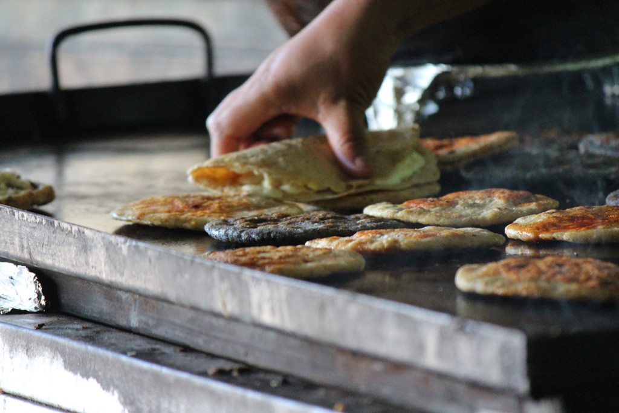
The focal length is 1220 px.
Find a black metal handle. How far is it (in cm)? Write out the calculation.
Position in the image: (119, 25)
Endpoints: (50, 59), (207, 34)
Size in pixels = √((207 - 50)² + (59 - 34)²) = 159 px
Real size ≈ 15.3 cm
Depth = focal length · real size / size in pixels = 1220 · 15.3 / 159 = 117.4 cm
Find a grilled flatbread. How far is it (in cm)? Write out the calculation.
Position in the image: (317, 168)
Endpoints: (189, 177), (434, 160)
Size in pixels = √((434 - 189)² + (177 - 160)²) = 246 px
Real size ≈ 16.8 cm
Depth = focal length · real size / size in pixels = 1220 · 16.8 / 246 = 83.3 cm
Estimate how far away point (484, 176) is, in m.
0.853
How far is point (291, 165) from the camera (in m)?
0.824
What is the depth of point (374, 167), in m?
0.832
